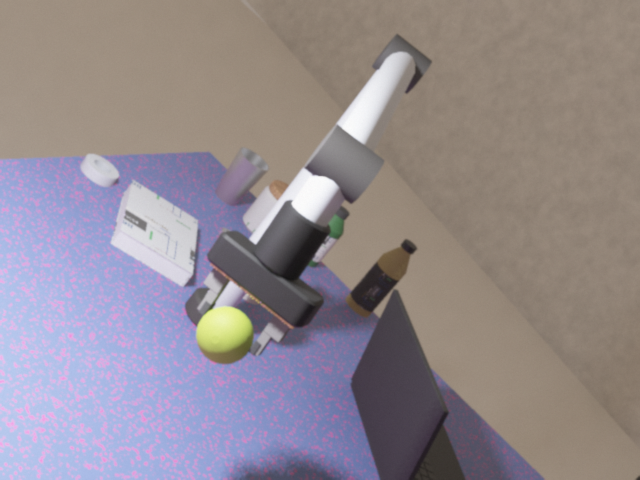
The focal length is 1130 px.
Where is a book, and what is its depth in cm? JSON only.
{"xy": [156, 233], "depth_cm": 181.1}
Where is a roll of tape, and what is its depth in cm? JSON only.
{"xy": [99, 170], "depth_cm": 188.3}
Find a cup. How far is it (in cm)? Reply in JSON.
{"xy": [241, 176], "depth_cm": 214.7}
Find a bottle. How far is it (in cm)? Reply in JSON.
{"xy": [380, 279], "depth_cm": 213.7}
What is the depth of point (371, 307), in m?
2.16
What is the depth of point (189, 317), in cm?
171.8
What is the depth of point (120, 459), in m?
1.34
